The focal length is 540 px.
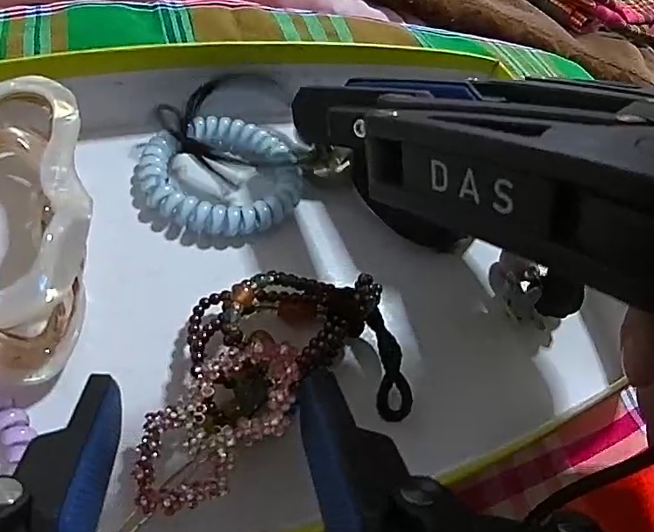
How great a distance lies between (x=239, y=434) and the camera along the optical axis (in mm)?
127

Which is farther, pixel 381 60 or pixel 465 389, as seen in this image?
pixel 381 60

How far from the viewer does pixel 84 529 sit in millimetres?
76

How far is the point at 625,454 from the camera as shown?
173 millimetres

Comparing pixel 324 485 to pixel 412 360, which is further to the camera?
pixel 412 360

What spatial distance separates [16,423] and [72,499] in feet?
0.160

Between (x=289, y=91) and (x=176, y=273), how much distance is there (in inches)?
3.49

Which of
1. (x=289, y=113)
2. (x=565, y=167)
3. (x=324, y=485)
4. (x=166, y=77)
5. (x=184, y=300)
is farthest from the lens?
(x=289, y=113)

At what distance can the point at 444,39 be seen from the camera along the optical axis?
0.977ft

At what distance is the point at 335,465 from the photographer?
9.1cm

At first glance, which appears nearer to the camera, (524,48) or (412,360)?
(412,360)

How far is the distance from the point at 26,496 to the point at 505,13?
0.487 m

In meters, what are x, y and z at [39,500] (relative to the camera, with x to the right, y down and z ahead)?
(-0.043, 0.038, 0.070)

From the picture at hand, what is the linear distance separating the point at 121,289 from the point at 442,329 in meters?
0.102

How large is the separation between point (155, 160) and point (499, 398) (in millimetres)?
136

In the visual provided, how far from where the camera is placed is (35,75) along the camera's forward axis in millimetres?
150

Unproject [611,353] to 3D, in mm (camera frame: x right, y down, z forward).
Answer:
(116, 34, 193)

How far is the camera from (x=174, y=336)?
0.143 m

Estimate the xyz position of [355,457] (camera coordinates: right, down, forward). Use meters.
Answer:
(0.006, 0.034, 0.091)

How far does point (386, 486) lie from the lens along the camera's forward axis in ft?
0.277

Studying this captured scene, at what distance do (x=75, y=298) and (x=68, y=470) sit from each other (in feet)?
0.205

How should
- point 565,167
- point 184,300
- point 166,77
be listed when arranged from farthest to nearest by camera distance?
point 166,77
point 184,300
point 565,167

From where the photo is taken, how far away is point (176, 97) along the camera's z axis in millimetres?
181
